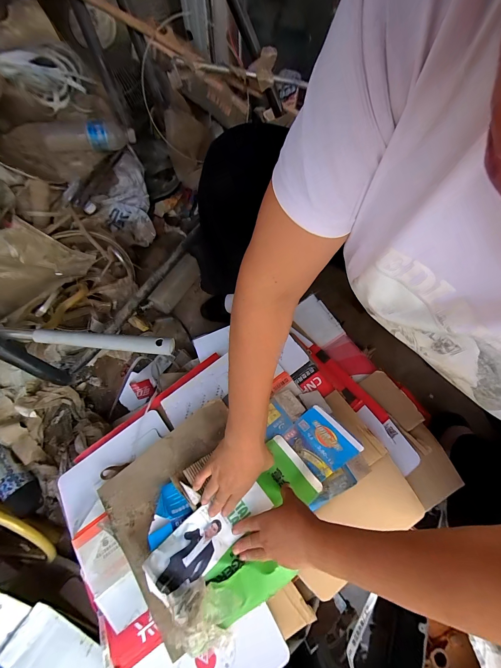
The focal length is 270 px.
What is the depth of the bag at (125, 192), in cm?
80.9
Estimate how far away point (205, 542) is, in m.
0.43
